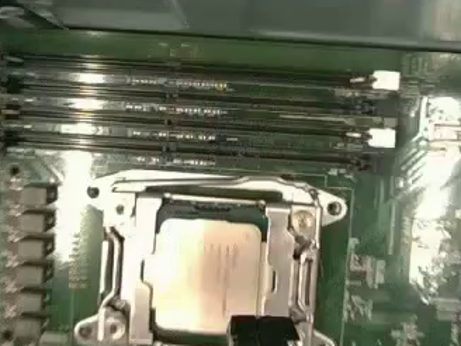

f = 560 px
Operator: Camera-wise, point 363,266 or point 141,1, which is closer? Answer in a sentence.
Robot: I'd say point 141,1.
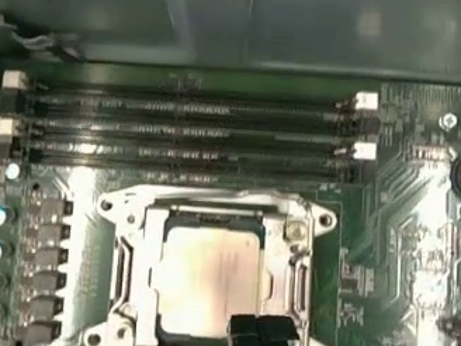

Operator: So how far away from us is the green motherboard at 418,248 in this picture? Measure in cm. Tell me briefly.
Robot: About 24.4 centimeters from the camera.
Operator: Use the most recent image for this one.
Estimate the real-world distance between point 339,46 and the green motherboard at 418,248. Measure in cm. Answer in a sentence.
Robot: My estimate is 9.5 centimeters.
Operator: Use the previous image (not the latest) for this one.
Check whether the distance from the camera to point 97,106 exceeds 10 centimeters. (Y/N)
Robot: Y
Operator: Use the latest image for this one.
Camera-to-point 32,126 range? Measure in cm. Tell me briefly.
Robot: 24.1 centimeters from the camera.
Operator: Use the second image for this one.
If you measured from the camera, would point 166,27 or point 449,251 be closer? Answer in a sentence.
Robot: Point 166,27 sits closer.
